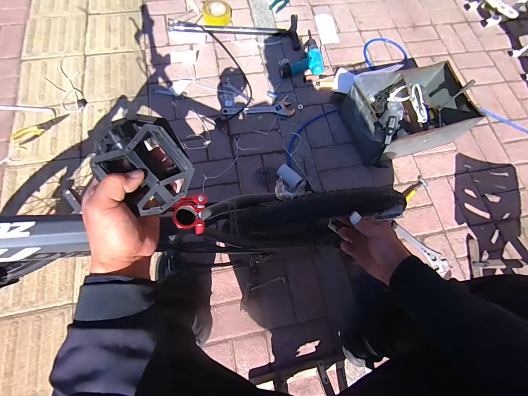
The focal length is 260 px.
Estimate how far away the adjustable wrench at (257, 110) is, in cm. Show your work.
Opposite edges: (222, 108), (295, 109)
Actual size across the line of sight ≈ 29.3 cm
Apparent size = √((295 - 222)² + (109 - 108)²) = 73 px
Distance from the camera = focal length × actual size / apparent size = 260 × 29.3 / 73 = 104.4 cm
